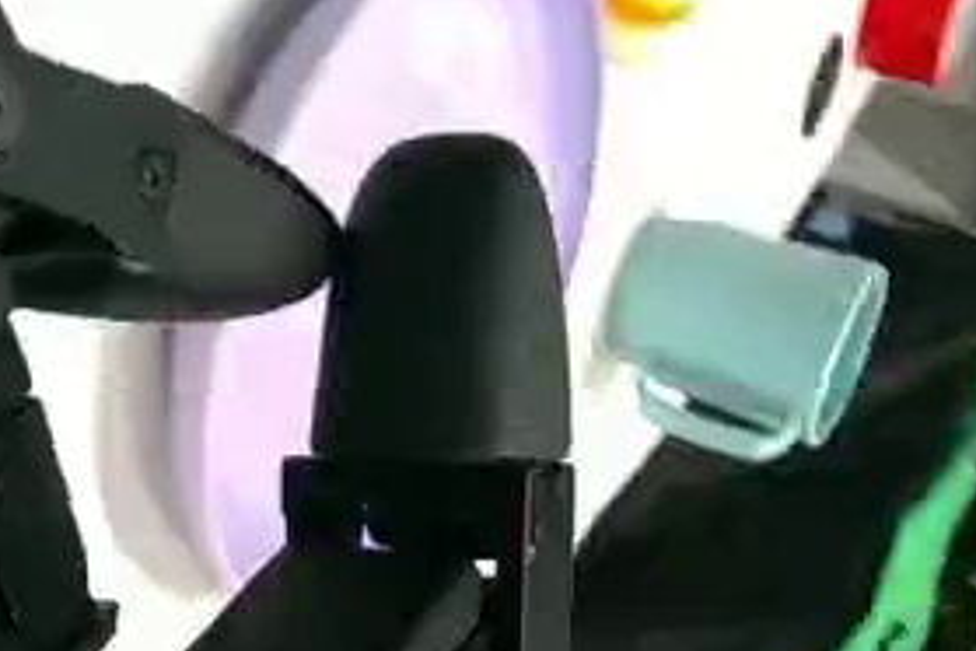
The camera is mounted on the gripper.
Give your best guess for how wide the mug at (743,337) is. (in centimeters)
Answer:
11.5 centimeters
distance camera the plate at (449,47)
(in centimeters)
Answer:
37.0 centimeters
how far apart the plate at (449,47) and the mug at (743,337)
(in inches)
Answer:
8.9 inches
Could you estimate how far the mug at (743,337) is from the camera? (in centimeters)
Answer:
54.7 centimeters
